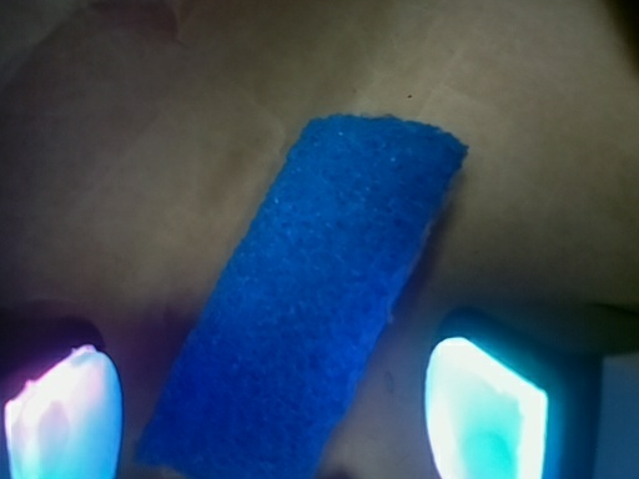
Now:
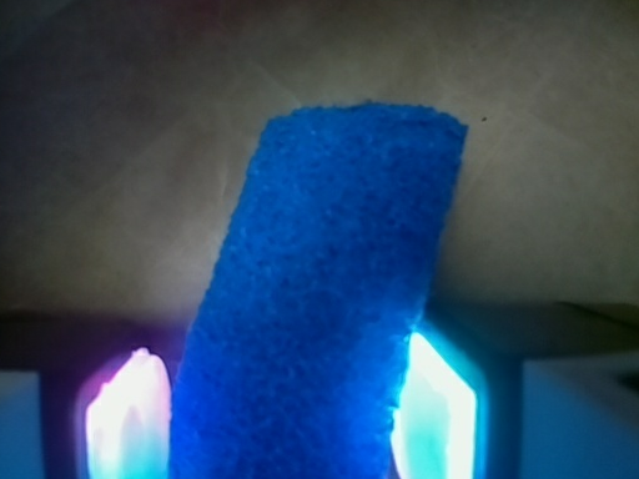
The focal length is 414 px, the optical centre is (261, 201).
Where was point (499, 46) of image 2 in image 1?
[418, 32]
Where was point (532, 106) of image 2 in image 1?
[448, 80]
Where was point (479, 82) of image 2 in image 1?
[402, 65]
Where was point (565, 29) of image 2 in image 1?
[476, 8]
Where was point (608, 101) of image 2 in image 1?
[517, 66]
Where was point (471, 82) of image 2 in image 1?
[395, 66]
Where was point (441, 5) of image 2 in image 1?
[365, 3]
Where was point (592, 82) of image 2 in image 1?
[502, 52]
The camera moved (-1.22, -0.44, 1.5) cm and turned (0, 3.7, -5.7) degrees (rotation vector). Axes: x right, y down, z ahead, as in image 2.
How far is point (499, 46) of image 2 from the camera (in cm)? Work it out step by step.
Match in image 1: (418, 32)
Lens distortion: too large to triangulate
Estimated depth: about 7.1 cm
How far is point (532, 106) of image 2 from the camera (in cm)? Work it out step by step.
Match in image 1: (448, 80)
Lens distortion: too large to triangulate
Estimated depth: about 6.8 cm
